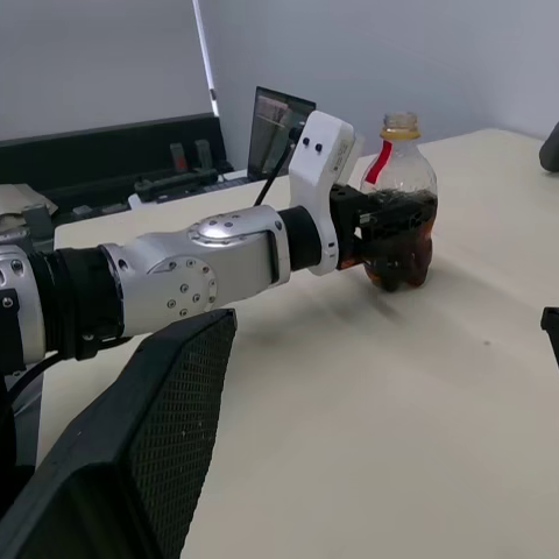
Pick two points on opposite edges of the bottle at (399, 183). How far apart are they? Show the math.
Physical span ≈ 14.7 cm
Edges: (399, 113), (399, 287)
Apparent span = 287 − 113 = 174 px
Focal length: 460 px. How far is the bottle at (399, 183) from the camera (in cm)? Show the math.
Depth = focal length × physical span / apparent span = 460 × 14.7 / 174 = 38.9 cm
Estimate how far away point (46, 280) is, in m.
0.25
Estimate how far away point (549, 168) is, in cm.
61.0
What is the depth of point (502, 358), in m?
0.34
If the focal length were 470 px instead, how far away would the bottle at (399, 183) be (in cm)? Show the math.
Depth = focal length × physical span / apparent span = 470 × 14.7 / 174 = 39.7 cm
